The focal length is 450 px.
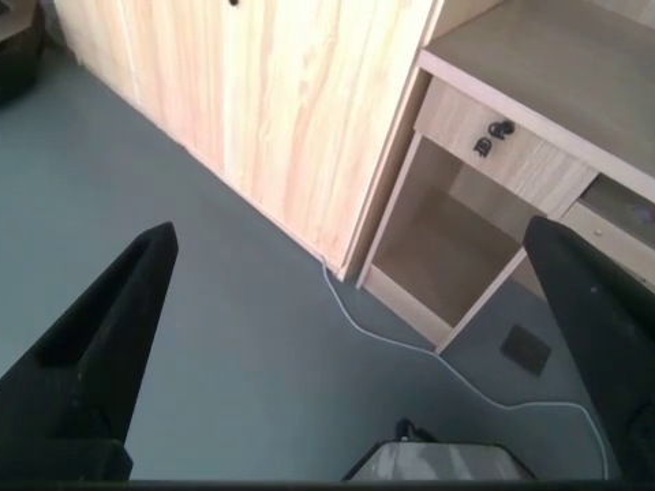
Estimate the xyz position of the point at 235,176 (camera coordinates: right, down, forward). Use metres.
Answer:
(-0.261, -0.190, 1.265)

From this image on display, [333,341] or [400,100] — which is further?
[333,341]

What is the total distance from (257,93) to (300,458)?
0.82m

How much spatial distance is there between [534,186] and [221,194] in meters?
0.90

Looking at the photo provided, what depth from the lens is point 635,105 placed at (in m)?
0.75

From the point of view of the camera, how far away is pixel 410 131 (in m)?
0.90

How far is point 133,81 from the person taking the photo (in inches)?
53.06

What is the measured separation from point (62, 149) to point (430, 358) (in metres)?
1.24

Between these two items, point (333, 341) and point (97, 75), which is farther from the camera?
point (97, 75)

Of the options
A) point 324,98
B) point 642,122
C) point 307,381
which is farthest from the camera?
point 307,381

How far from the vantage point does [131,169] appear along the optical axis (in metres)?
1.36

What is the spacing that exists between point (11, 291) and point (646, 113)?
1.35 meters

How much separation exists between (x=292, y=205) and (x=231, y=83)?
326 millimetres

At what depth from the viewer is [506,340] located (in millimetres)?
1245

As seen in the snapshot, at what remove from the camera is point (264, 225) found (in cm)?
133.2

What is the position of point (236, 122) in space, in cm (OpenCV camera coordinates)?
(-23.0, -30.6, 113.4)

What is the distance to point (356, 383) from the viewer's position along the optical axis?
1.10m

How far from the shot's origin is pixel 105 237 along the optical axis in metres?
1.21

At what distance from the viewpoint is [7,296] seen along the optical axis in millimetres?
1063

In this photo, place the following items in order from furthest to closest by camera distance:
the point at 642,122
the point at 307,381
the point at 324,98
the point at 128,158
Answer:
the point at 128,158
the point at 307,381
the point at 324,98
the point at 642,122

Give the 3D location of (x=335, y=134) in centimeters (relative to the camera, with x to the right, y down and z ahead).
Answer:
(1.2, -22.9, 95.3)

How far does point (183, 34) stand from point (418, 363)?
0.99m

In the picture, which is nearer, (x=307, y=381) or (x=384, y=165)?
(x=384, y=165)
